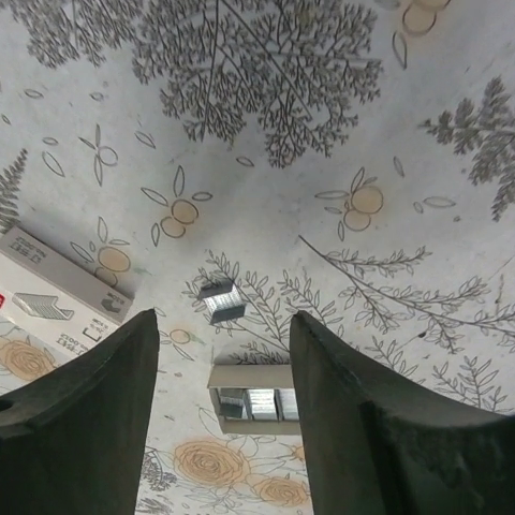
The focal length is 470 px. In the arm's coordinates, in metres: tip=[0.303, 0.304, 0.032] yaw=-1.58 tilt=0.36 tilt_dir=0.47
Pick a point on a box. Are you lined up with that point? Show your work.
Box: at (32, 287)
Where the gripper would land: (236, 272)
Gap right in the image ≈ -0.074 m
Gap up in the image ≈ -0.004 m
Image right, in the arm's axes = (cos(yaw), sin(yaw)) = (cos(-1.58), sin(-1.58)) = (-0.009, -1.000)
Image up, in the arm's axes = (-sin(yaw), cos(yaw)) = (1.000, -0.009)
Move = gap right × image right + gap up × image up = -0.074 × (-0.009, -1.000) + (-0.004) × (1.000, -0.009) = (-0.003, 0.074) m
New position = tip + move = (0.303, 0.304) + (-0.003, 0.074) = (0.300, 0.378) m
Distance to move = √((-0.003)² + 0.074²) = 0.074 m
Lined up (within 0.02 m)? 0.074 ≥ 0.02, so no
